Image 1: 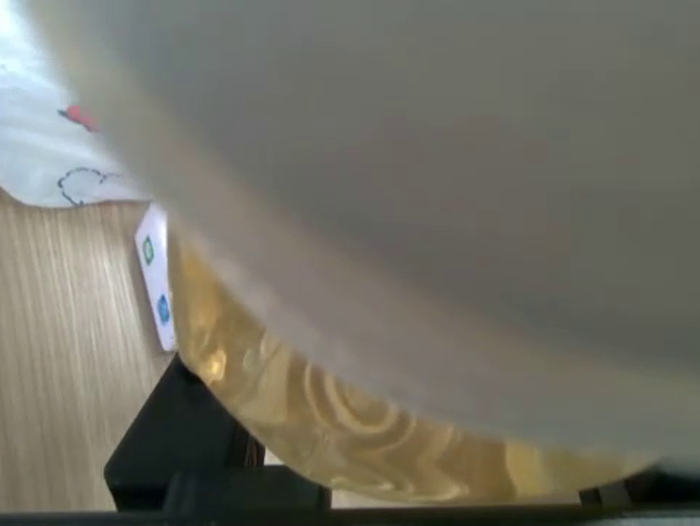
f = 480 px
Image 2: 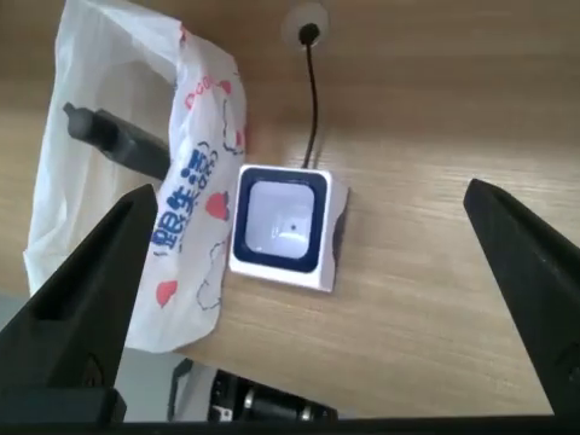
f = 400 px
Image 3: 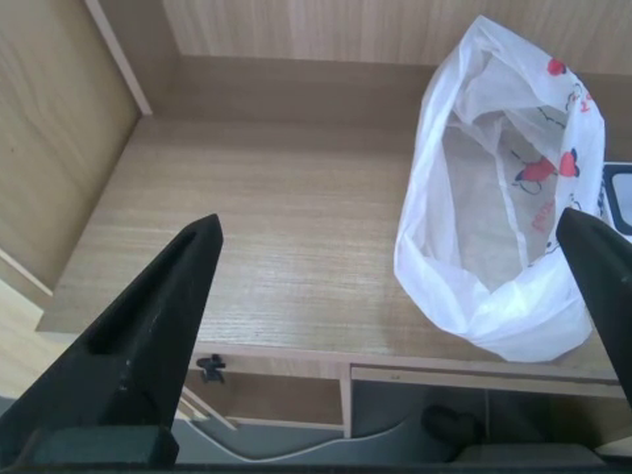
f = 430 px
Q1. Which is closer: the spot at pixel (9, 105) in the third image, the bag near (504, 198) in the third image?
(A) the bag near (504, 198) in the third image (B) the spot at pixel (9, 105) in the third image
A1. B

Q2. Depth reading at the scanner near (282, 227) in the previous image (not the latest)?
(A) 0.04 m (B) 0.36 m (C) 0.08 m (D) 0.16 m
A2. B

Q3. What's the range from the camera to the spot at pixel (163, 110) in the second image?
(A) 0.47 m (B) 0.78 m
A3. A

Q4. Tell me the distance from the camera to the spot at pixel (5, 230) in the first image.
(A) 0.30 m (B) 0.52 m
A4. A

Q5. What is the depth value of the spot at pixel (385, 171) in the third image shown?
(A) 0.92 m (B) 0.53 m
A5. B

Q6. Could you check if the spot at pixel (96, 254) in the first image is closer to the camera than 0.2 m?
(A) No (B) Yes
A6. A

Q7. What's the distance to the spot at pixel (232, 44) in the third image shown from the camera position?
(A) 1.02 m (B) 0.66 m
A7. B

